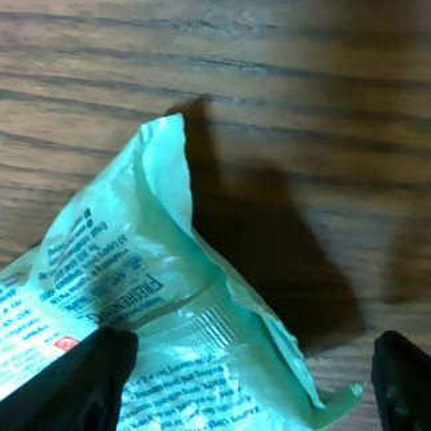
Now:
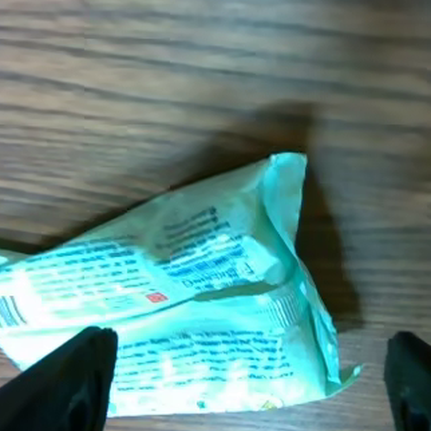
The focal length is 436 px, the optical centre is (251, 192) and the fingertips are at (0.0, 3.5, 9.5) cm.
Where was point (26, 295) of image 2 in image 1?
out of view
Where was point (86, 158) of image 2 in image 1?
[18, 216]
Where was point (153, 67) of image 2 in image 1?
[94, 112]
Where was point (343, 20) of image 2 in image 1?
[320, 60]
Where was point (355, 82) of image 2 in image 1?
[333, 131]
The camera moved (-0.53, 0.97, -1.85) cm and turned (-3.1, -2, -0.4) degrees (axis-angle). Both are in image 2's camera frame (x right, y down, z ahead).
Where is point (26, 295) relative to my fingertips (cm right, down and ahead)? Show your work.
Match in image 1: out of view, so can't triangulate
Depth: about 13.3 cm
Right of the camera = (x - centre x) * depth / focal length = (26 - 251) * 13.3 / 436 = -6.9 cm
Down from the camera = (y - centre y) * depth / focal length = (295 - 192) * 13.3 / 436 = 3.1 cm
From the fingertips = (right, down, depth) - fingertips = (-6.9, 3.1, 13.3) - (0.0, 3.5, 9.5) = (-6.9, -0.4, 3.8) cm
Between the fingers? no
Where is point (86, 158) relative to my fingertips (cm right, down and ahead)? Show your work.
Match in image 1: (18, 216)
Lens distortion: small
Corrected for the turn = (18, 216) rotated by (3.1, 2, 0.4) degrees = (37, 191)
Parallax in x = 37 - 86 = -49 px
Pixels from centre = 37 - 251 = -214 px
Depth = (focal length * move right - pixels from centre * move ahead) / parallax = (436 * (-0.53) - (-214) * (-1.85)) / (-49) = (-231.08 - 395.9) / (-49) = -626.98 / (-49) = 12.8 cm
Right of the camera = (x - centre x) * depth / focal length = (86 - 251) * 12.8 / 436 = -4.8 cm
Down from the camera = (y - centre y) * depth / focal length = (158 - 192) * 12.8 / 436 = -1.0 cm
From the fingertips = (right, down, depth) - fingertips = (-4.8, -1.0, 12.8) - (0.0, 3.5, 9.5) = (-4.8, -4.5, 3.3) cm
Between the fingers? no
